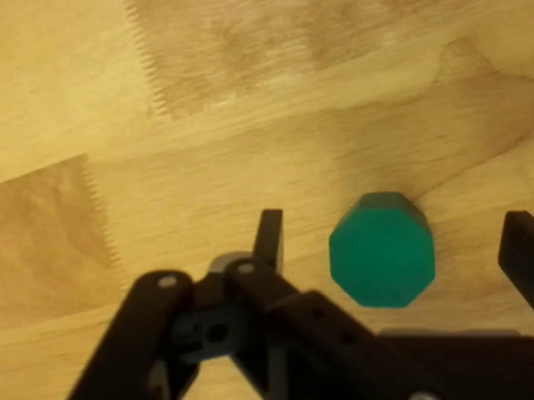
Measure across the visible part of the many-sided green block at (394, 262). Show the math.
Actual span ~ 3.8 cm
Opposite edges: (346, 214), (422, 290)
Apparent span = sqrt((422 - 346)**2 + (290 - 214)**2) = 107 px
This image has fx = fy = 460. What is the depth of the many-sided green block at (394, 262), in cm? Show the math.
Distance from the camera = focal length * actual span / apparent span = 460 * 3.8 / 107 = 16.3 cm
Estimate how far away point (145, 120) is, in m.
0.22
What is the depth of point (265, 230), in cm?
14.0
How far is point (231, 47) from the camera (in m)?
0.21
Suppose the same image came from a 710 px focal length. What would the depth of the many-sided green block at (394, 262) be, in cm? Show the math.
Distance from the camera = focal length * actual span / apparent span = 710 * 3.8 / 107 = 25.2 cm
